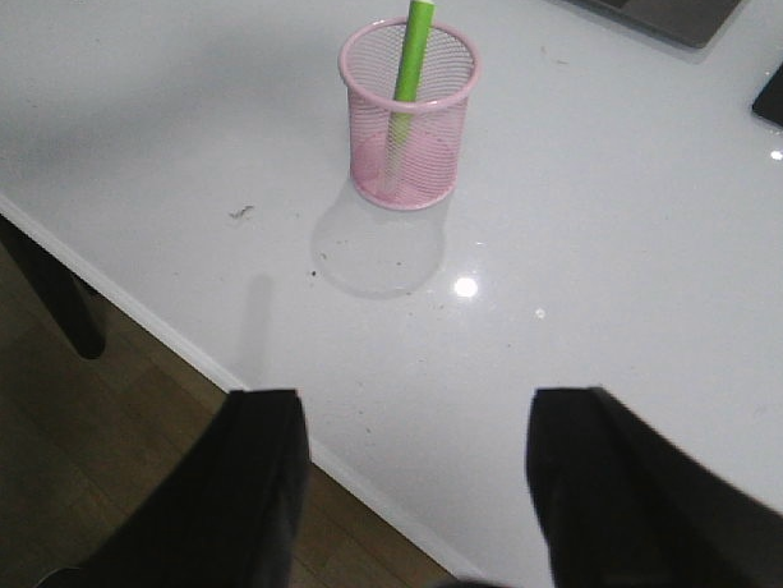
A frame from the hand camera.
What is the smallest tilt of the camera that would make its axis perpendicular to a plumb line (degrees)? 58
